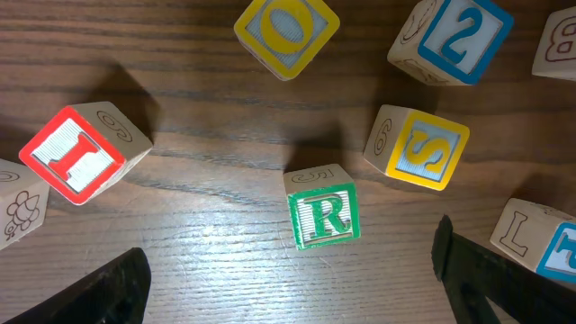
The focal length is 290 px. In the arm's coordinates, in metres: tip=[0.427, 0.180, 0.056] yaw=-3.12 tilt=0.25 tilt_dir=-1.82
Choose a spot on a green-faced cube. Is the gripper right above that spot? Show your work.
Green-faced cube: pixel (320, 188)
Where the gripper would land: (277, 203)
Offset right in the picture ~ 0.017 m
Offset up in the picture ~ 0.017 m
Picture right, in the arm's axes = (cos(yaw), sin(yaw)) = (cos(-3.12), sin(-3.12)) = (-1.000, -0.022)
Picture up, in the arm's axes = (-sin(yaw), cos(yaw)) = (0.022, -1.000)
Move = offset right * picture right + offset up * picture up = 0.017 * (-1.000, -0.022) + 0.017 * (0.022, -1.000) = (-0.017, -0.017) m
New position = tip + move = (0.427, 0.180) + (-0.017, -0.017) = (0.410, 0.163) m
Distance to move = sqrt((-0.017)**2 + (-0.017)**2) = 0.024 m
Lined up (within 0.02 m)? 0.024 >= 0.02, so no
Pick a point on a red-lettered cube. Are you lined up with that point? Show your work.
Red-lettered cube: pixel (88, 145)
Where the gripper would land: (277, 203)
Offset right in the picture ~ -0.074 m
Offset up in the picture ~ 0.037 m
Picture right, in the arm's axes = (cos(yaw), sin(yaw)) = (cos(-3.12), sin(-3.12)) = (-1.000, -0.022)
Picture up, in the arm's axes = (-sin(yaw), cos(yaw)) = (0.022, -1.000)
Move = offset right * picture right + offset up * picture up = -0.074 * (-1.000, -0.022) + 0.037 * (0.022, -1.000) = (0.075, -0.035) m
New position = tip + move = (0.427, 0.180) + (0.075, -0.035) = (0.502, 0.145) m
Distance to move = sqrt(0.075**2 + (-0.035)**2) = 0.083 m
Lined up (within 0.02 m)? 0.083 >= 0.02, so no
